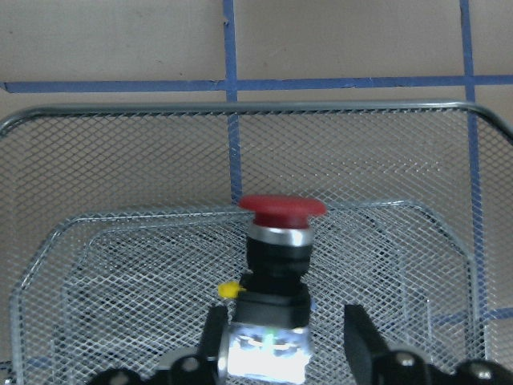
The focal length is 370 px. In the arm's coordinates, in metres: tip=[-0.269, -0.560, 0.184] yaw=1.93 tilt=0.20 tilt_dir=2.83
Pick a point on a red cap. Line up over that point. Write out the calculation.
Red cap: pixel (282, 212)
Going straight down, the gripper lands at: (271, 306)
Gap right in the picture ≈ 0.011 m
Gap up in the picture ≈ 0.051 m
Picture right, in the arm's axes = (cos(yaw), sin(yaw)) = (cos(1.93), sin(1.93)) = (-0.352, 0.936)
Picture up, in the arm's axes = (-sin(yaw), cos(yaw)) = (-0.936, -0.352)
Move = gap right × picture right + gap up × picture up = 0.011 × (-0.352, 0.936) + 0.051 × (-0.936, -0.352) = (-0.052, -0.008) m
Goal = tip + move = (-0.269, -0.560) + (-0.052, -0.008) = (-0.321, -0.568) m
Distance to move = √((-0.052)² + (-0.008)²) = 0.053 m
Lined up before moving (within 0.02 m)? 0.053 ≥ 0.02, so no
